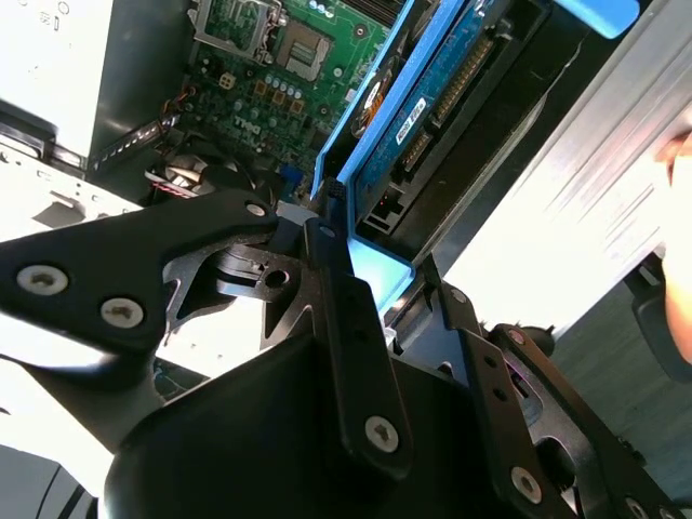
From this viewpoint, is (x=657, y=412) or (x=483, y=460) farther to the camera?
(x=657, y=412)

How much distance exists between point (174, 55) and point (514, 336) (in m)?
0.361

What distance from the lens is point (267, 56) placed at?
1.241 feet

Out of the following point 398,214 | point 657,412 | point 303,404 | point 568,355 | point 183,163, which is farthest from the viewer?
point 657,412

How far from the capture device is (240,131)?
1.364 feet

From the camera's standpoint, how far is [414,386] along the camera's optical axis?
87mm

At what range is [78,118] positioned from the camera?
279mm

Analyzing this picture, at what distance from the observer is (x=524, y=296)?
0.517m

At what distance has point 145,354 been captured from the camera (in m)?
0.064

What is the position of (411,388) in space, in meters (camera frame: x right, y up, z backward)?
(0.013, -0.026, -0.086)

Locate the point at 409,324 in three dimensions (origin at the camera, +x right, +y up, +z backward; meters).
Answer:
(0.020, -0.021, -0.132)

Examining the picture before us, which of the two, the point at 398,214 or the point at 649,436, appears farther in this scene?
the point at 649,436

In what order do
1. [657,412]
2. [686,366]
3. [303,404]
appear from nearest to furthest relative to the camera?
[303,404] < [686,366] < [657,412]

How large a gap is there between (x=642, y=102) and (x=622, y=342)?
145.0 centimetres

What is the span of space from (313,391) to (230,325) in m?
0.529

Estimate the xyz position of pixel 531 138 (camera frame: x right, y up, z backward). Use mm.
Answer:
(109, 69, -248)

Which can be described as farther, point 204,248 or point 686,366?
point 686,366

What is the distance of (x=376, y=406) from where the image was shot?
0.229 feet

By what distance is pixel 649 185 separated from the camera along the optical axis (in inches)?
17.13

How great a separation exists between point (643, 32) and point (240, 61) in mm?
351

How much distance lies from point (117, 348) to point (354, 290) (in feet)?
0.159

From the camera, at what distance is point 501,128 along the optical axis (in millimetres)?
118

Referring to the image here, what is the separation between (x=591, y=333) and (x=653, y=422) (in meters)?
0.604
